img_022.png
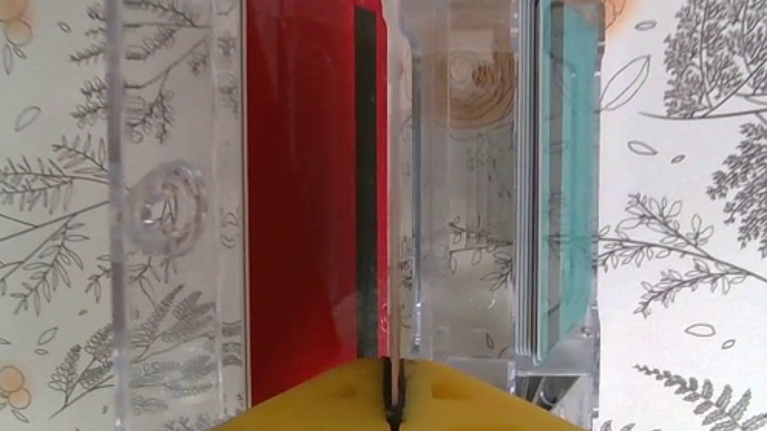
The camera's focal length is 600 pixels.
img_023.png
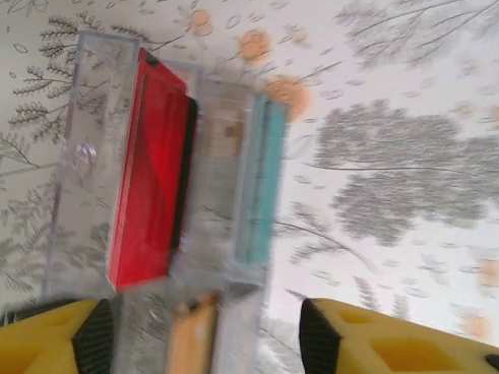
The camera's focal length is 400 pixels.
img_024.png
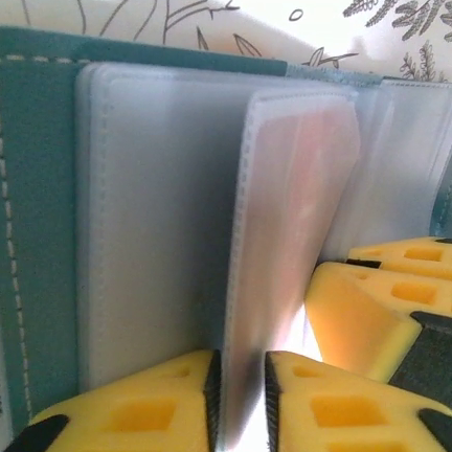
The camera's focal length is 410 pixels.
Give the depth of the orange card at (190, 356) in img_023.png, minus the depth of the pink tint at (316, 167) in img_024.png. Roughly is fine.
73 mm
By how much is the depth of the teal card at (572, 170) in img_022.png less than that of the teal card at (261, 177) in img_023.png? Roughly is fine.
54 mm
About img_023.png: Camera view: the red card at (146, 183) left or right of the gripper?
left
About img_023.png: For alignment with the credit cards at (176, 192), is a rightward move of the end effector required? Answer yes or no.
no
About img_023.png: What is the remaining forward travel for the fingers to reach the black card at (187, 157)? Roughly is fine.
~106 mm
